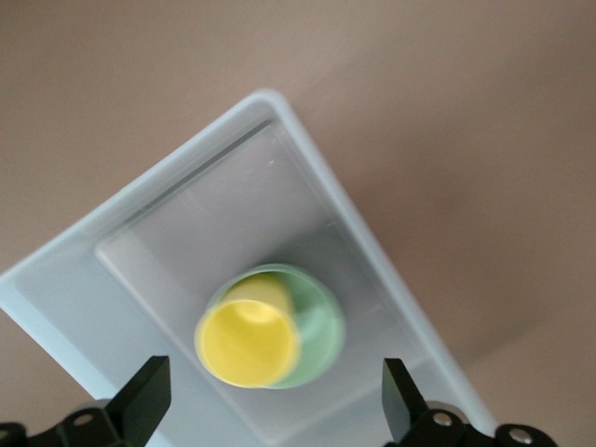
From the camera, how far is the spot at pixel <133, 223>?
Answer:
~33.7 cm
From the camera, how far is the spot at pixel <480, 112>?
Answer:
~31.4 cm
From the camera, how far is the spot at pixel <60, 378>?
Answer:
~38.7 cm
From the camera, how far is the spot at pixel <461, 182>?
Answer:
~33.2 cm
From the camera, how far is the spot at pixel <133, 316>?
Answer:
~35.1 cm
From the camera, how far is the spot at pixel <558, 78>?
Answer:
~30.6 cm
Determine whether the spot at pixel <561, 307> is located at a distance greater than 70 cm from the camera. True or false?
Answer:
false
